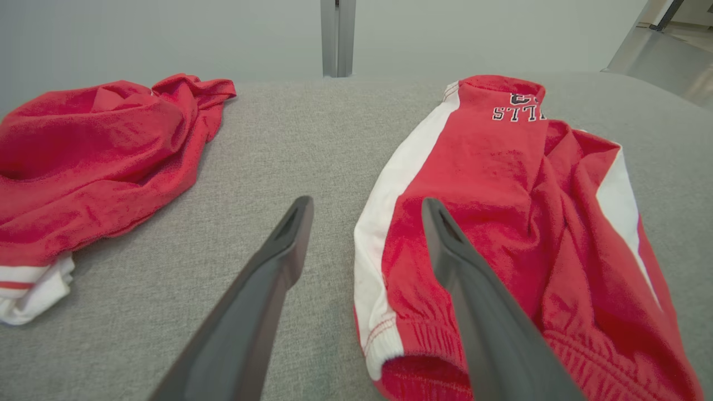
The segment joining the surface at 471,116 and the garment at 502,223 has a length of 12 cm.
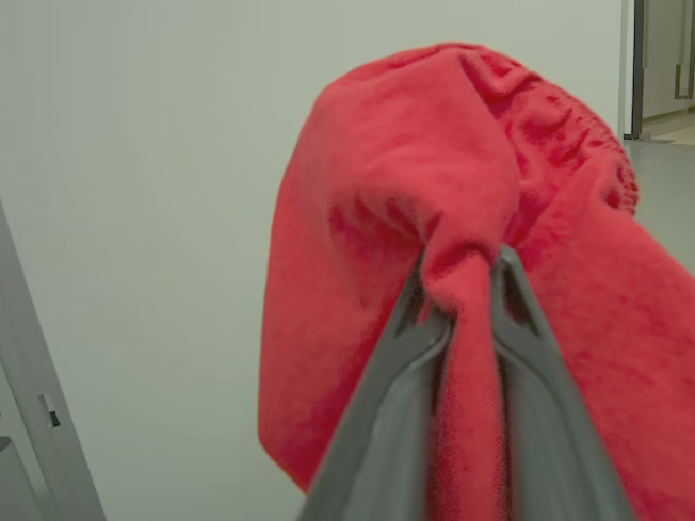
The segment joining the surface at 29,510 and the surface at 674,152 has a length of 411 cm.
